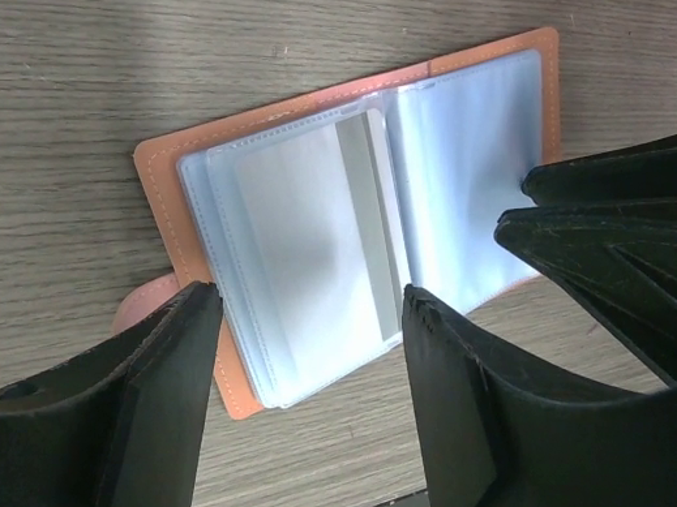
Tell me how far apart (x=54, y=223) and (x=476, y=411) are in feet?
0.400

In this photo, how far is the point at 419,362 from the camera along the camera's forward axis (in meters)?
0.126

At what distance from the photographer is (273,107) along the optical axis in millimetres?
156

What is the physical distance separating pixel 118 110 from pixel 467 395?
116 mm

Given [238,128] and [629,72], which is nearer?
[238,128]

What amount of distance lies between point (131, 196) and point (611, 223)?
0.142m

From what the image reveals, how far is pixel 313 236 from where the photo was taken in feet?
0.554

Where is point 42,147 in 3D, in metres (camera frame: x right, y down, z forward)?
(-0.080, -0.028, 0.133)

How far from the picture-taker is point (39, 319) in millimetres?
147

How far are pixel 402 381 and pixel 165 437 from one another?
13.8 cm

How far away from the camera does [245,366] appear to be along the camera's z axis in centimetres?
17.5

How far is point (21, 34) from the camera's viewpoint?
0.405 ft

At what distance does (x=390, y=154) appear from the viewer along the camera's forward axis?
0.172m

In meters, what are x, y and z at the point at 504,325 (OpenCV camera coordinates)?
(0.076, 0.033, 0.238)

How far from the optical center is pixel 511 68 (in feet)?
0.612

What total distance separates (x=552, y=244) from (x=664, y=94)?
0.126 m

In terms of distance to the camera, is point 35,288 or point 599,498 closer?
point 599,498

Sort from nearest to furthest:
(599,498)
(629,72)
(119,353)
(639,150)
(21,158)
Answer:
(599,498) < (119,353) < (21,158) < (639,150) < (629,72)

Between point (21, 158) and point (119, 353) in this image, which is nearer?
point (119, 353)

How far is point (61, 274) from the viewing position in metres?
0.146

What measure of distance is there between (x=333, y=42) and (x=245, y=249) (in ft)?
0.234

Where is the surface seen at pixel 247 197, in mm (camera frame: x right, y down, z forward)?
(-28, -17, 155)

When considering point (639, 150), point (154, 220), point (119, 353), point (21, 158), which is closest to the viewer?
point (119, 353)
